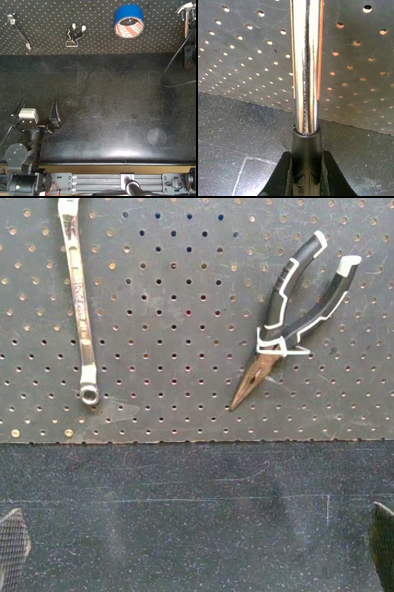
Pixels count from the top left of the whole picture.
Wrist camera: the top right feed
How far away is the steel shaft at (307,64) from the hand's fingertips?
5.3 cm.
